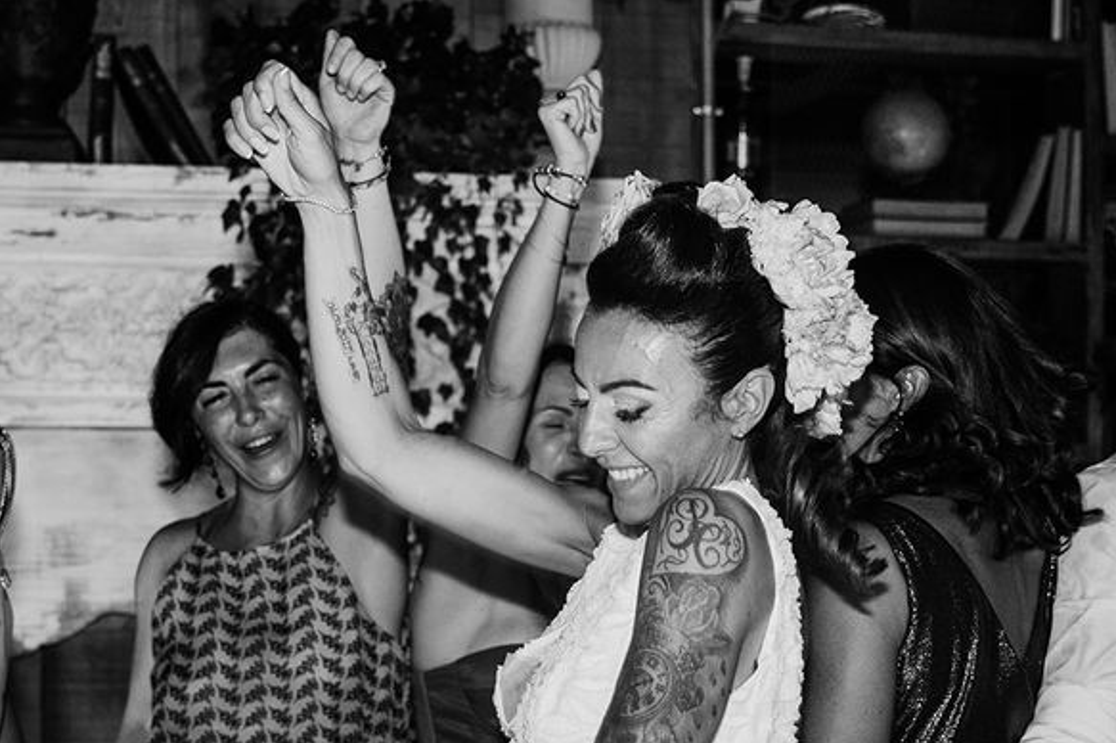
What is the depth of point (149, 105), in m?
3.354
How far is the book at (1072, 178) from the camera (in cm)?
390.8
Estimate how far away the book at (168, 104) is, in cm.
336.5
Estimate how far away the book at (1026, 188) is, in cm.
393.4
